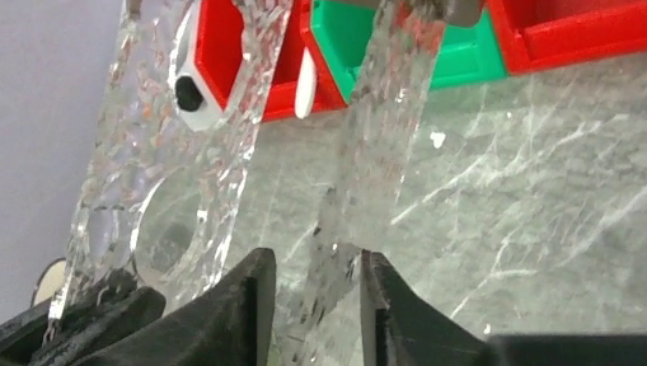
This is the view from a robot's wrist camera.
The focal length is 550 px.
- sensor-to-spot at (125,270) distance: 0.141 m
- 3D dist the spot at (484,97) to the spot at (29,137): 0.416 m
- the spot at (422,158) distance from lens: 0.398 m
